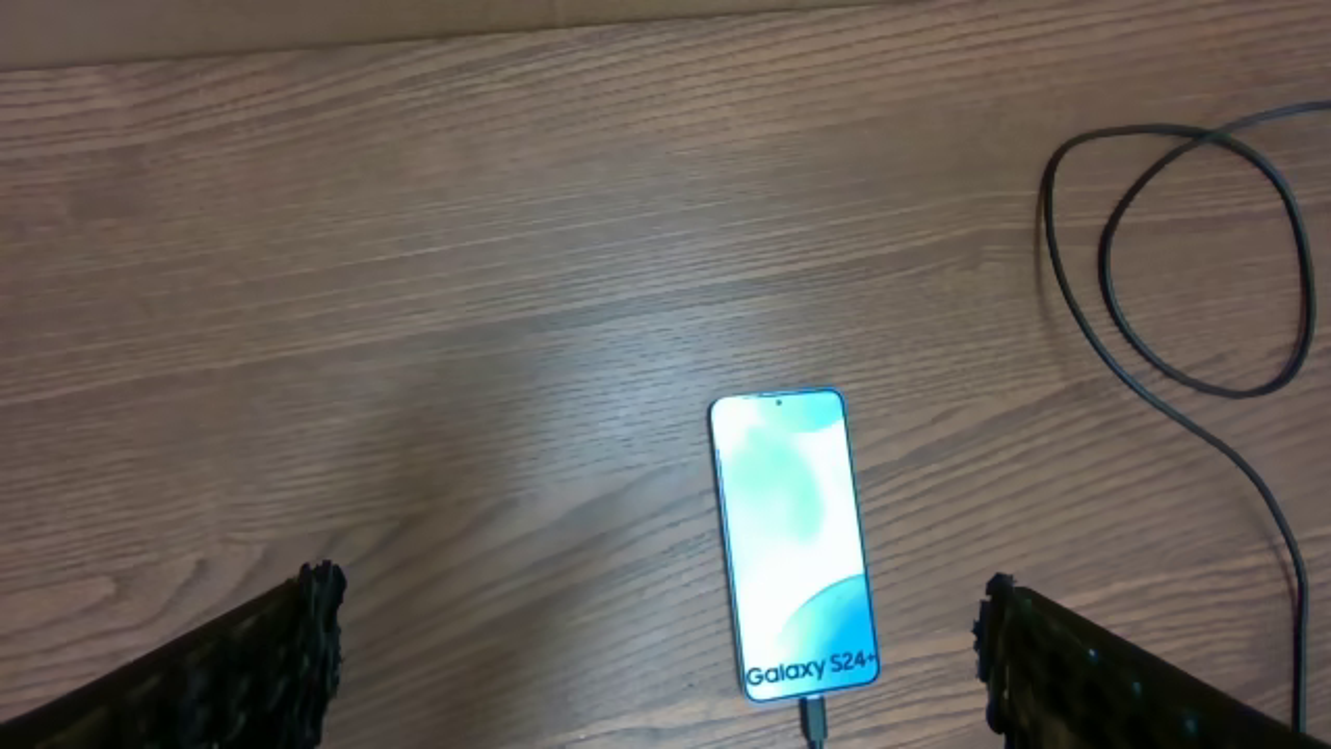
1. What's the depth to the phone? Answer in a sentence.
The camera is separated from the phone by 354 mm.
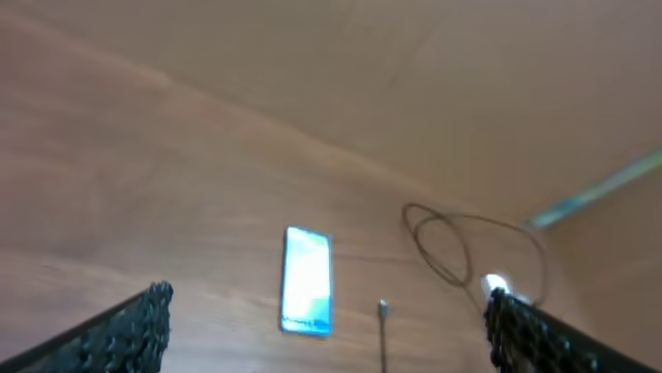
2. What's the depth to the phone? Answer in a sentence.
The camera is separated from the phone by 471 mm.
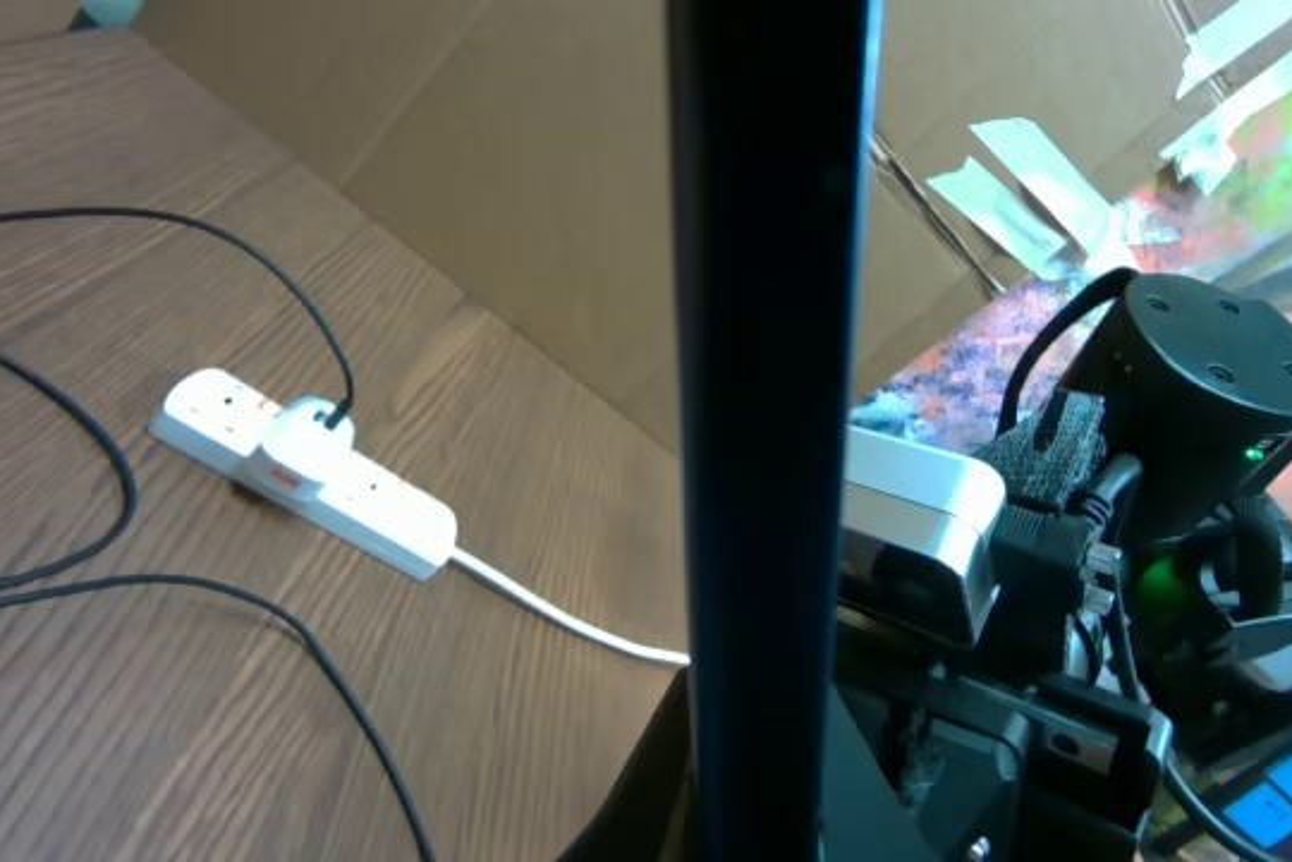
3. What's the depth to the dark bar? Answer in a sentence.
The camera is separated from the dark bar by 41 mm.
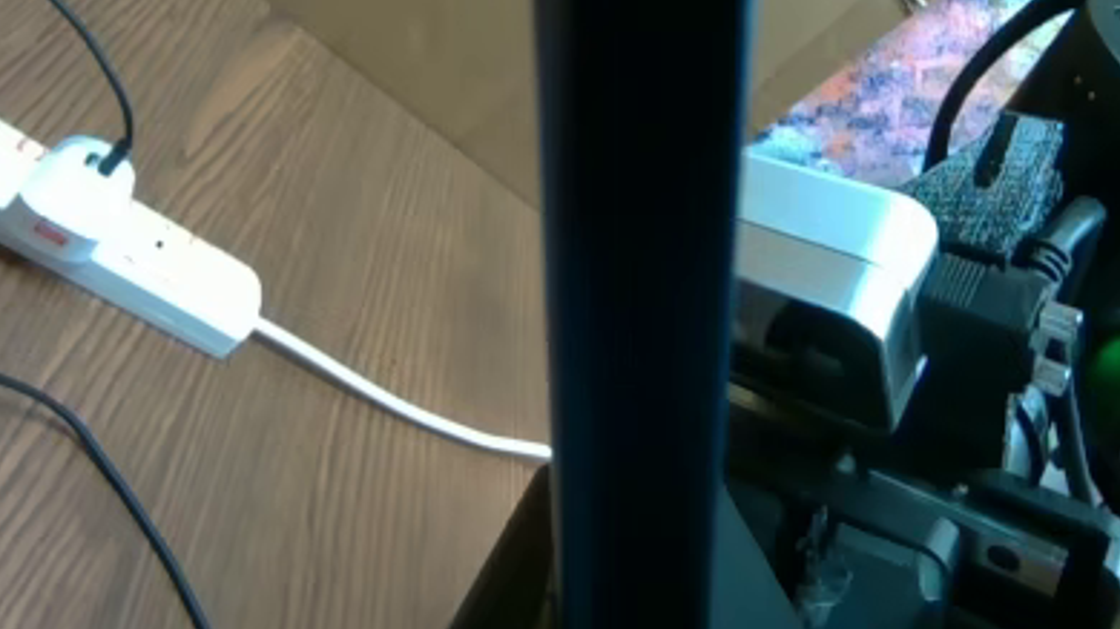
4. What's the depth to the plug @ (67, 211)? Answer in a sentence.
The camera is separated from the plug @ (67, 211) by 489 mm.
